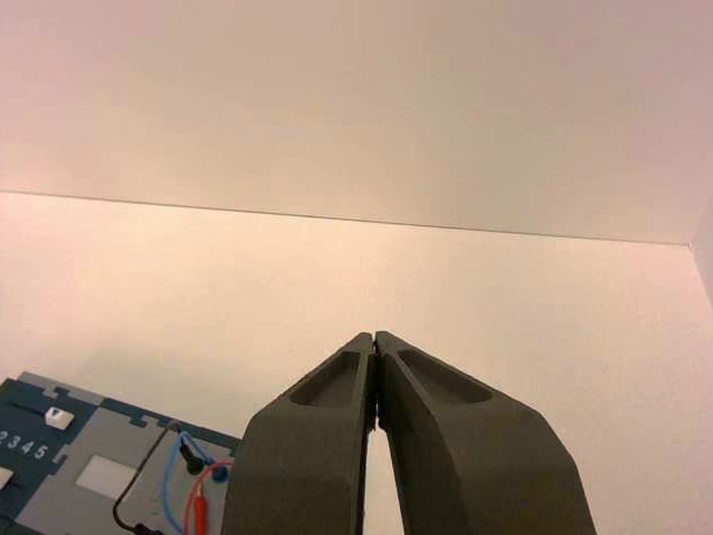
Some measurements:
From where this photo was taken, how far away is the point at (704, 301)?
Somewhere near 0.561 m.
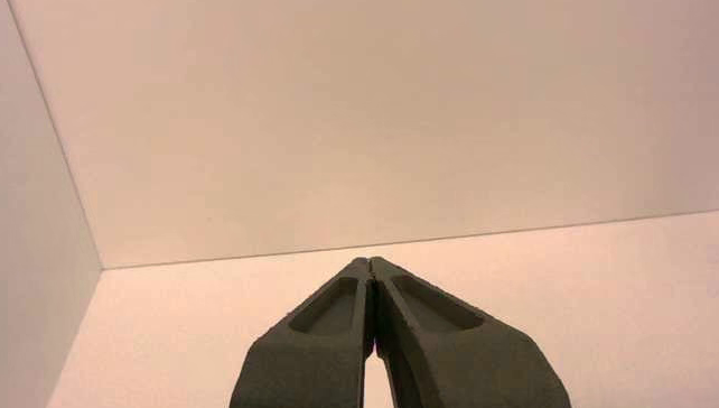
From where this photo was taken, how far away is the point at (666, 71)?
Somewhere near 0.629 m.
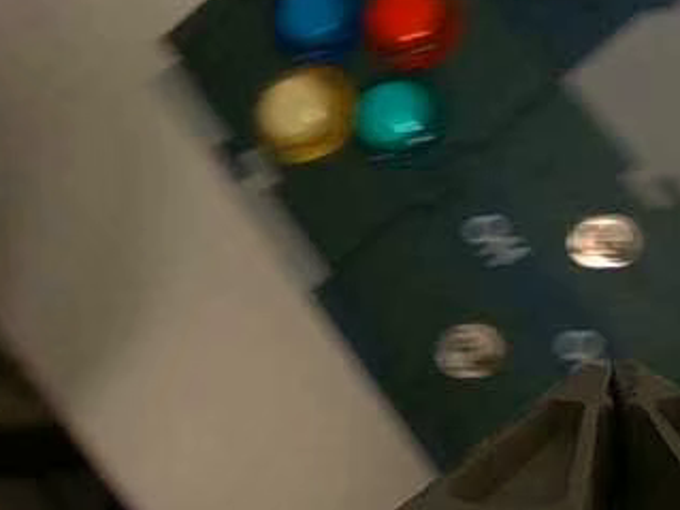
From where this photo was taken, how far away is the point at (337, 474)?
Somewhere near 0.383 m.
